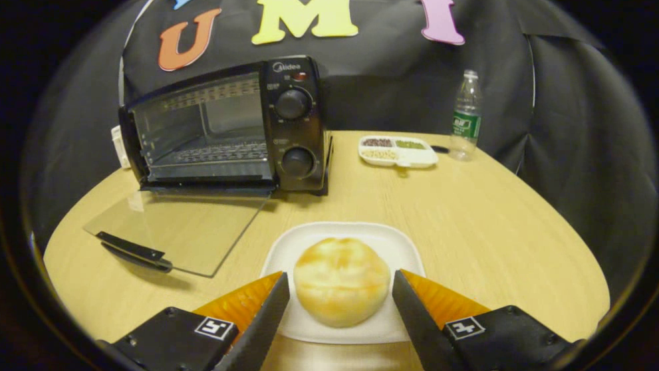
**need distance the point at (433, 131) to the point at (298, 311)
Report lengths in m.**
Estimated: 0.703 m.

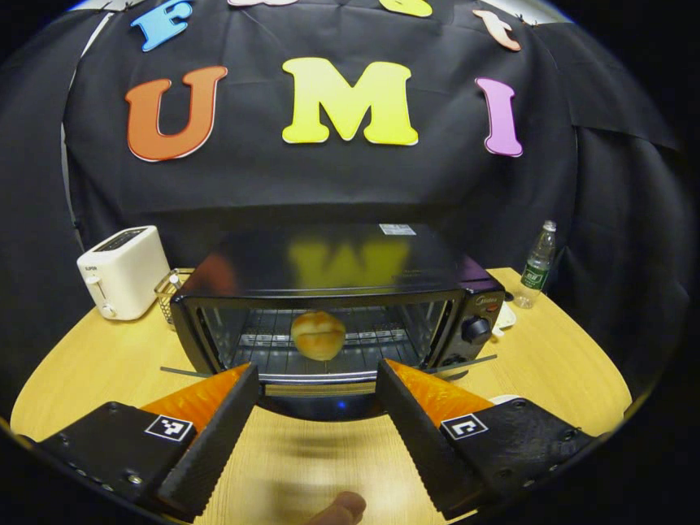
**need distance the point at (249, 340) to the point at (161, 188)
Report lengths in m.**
Estimated: 0.506 m.

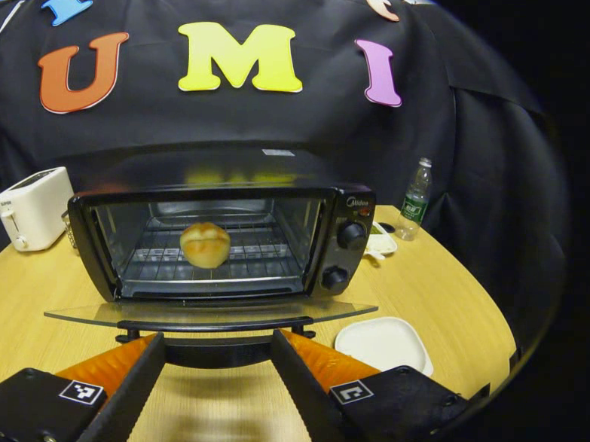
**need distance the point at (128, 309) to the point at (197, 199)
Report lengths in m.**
Estimated: 0.206 m.

